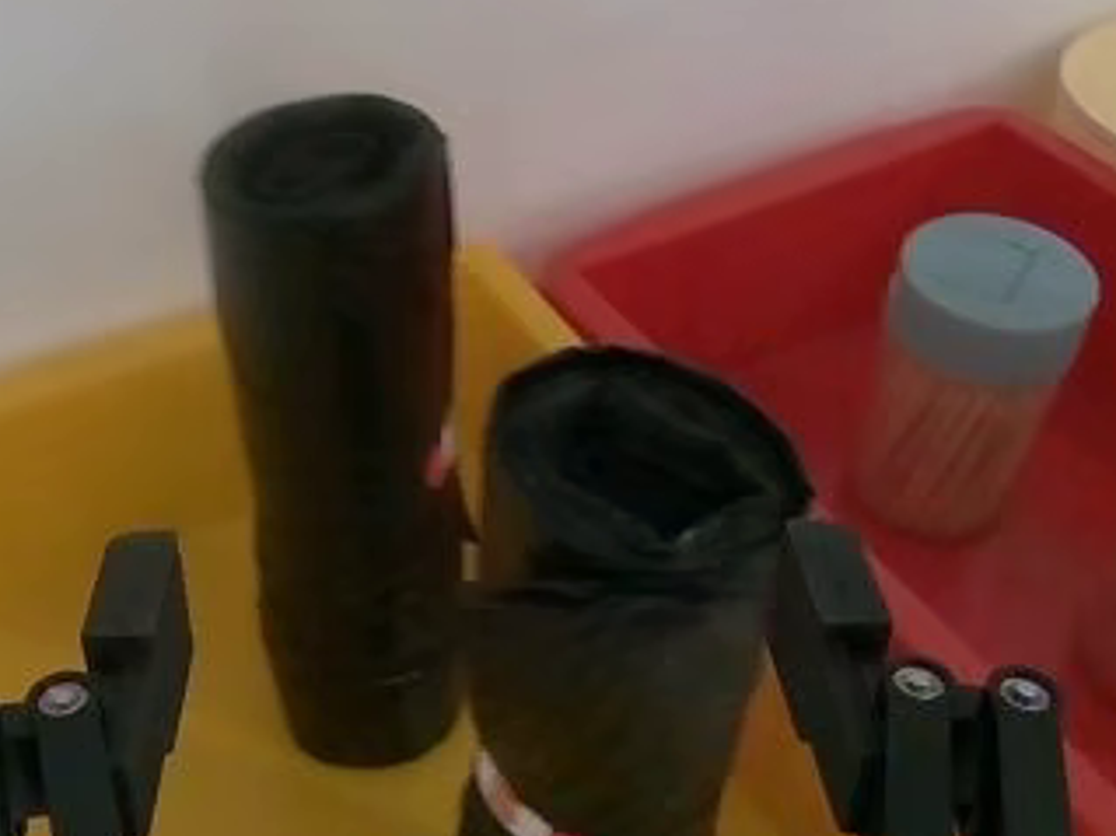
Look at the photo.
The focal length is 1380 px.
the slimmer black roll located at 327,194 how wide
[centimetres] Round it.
4 centimetres

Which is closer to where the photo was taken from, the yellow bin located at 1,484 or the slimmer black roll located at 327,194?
The slimmer black roll

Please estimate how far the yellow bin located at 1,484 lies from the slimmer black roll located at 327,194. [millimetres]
150 millimetres

